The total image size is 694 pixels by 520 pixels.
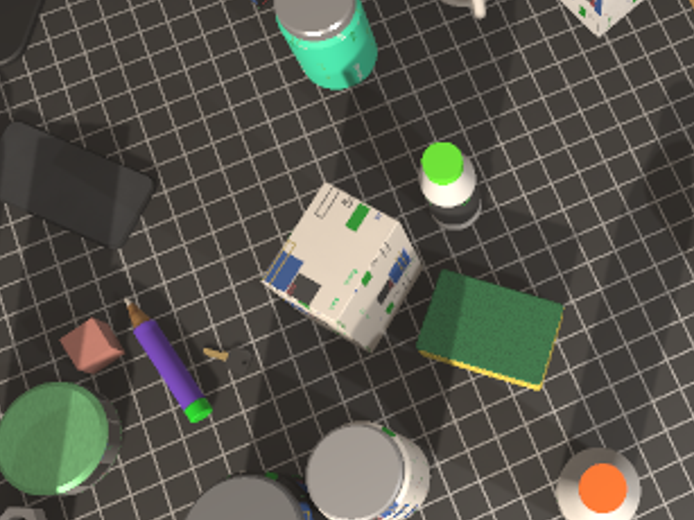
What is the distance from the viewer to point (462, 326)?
2.652 ft

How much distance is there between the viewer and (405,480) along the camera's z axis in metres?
0.705

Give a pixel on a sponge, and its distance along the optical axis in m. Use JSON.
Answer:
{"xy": [489, 328], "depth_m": 0.804}

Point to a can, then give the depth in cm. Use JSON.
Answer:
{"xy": [57, 439], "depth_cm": 85.4}

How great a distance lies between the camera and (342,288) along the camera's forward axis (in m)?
0.725

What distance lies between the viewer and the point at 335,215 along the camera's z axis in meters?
0.738

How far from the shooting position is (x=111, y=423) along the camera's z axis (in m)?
0.862
